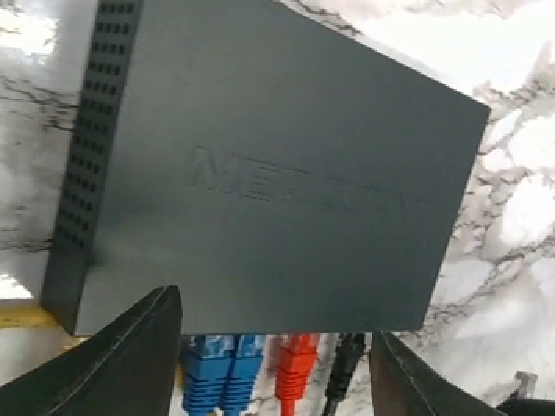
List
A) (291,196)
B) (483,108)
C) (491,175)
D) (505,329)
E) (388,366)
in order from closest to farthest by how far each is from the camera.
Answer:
(388,366) → (291,196) → (483,108) → (491,175) → (505,329)

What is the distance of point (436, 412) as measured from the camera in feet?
0.29

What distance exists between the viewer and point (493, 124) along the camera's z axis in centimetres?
30.0

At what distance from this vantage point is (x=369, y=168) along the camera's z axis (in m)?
0.21

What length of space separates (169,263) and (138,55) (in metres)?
0.06

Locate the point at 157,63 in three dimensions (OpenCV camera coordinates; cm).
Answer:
(-2.9, -3.5, 15.6)

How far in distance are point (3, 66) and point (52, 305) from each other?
0.06 metres

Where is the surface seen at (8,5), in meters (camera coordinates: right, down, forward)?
(-0.065, -0.049, 0.156)

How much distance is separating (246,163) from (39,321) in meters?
0.08

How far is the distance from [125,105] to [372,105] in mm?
88

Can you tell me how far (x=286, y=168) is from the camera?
7.49 inches

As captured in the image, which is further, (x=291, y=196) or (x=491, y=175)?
(x=491, y=175)

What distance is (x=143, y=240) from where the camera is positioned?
0.541 ft

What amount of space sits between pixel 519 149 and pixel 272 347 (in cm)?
17.6

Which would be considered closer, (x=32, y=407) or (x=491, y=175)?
(x=32, y=407)

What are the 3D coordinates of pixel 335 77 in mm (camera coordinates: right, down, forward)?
(18, -40, 193)

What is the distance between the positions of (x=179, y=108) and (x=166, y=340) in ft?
0.20

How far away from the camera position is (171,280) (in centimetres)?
17.3

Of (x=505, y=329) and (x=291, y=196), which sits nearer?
(x=291, y=196)

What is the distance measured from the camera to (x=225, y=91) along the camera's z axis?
170 millimetres

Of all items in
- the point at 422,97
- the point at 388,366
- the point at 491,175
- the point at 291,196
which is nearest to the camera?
the point at 388,366

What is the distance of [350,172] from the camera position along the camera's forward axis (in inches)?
8.23

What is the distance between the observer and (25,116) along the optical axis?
0.16m
